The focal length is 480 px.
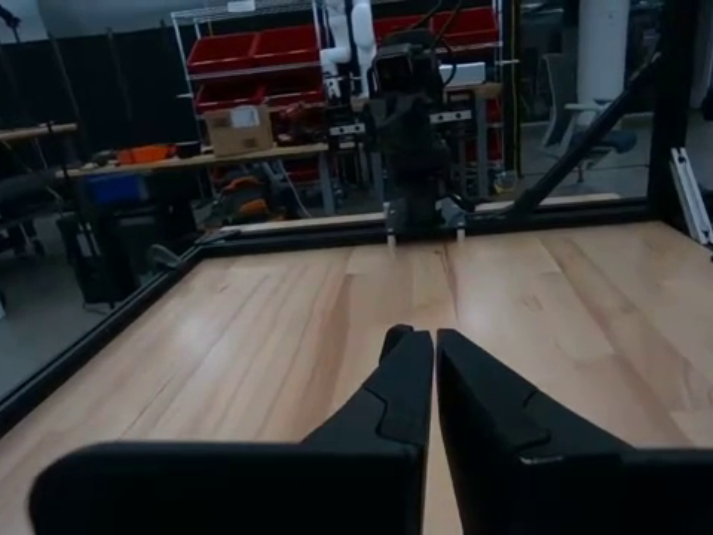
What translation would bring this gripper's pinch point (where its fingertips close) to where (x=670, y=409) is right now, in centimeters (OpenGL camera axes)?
(20.9, -8.3, -22.1)

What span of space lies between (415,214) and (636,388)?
0.443 metres

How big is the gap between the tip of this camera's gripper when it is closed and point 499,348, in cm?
34.9

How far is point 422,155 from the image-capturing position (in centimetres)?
69.0

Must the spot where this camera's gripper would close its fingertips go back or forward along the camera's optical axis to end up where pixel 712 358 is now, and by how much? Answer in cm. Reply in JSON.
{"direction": "forward", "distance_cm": 26.6}

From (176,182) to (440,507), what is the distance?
3.343m

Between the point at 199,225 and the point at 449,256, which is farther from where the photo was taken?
the point at 199,225

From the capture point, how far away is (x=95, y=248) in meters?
3.197

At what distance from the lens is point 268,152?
2859 mm

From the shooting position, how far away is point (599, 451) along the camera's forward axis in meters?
0.054

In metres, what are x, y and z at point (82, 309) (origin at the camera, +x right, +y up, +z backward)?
(-1.749, -0.273, -3.220)

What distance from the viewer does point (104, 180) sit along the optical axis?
10.447ft

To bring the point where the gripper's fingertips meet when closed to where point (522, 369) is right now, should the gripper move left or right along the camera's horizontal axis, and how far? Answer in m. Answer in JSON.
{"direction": "right", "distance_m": 0.121}

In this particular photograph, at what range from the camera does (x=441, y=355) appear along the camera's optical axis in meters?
0.095

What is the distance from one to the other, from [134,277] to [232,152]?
1057mm

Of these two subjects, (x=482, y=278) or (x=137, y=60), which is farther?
(x=137, y=60)

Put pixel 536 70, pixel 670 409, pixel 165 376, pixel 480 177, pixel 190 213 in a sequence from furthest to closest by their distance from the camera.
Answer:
1. pixel 536 70
2. pixel 190 213
3. pixel 480 177
4. pixel 165 376
5. pixel 670 409

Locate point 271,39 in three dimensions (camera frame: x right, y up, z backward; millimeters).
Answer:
(-663, 1790, -3849)

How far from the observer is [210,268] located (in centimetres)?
75.5

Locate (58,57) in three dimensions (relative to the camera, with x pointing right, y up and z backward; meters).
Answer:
(-2.378, 1.685, -4.056)

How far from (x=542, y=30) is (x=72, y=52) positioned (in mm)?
3911

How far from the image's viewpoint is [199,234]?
3.307 meters

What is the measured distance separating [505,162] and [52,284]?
11.462 ft

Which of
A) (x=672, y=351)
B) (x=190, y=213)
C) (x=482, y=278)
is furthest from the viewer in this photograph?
(x=190, y=213)

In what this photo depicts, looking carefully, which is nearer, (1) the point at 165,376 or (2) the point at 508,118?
(1) the point at 165,376

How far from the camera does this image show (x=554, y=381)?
0.376m

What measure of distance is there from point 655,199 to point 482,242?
0.276 metres
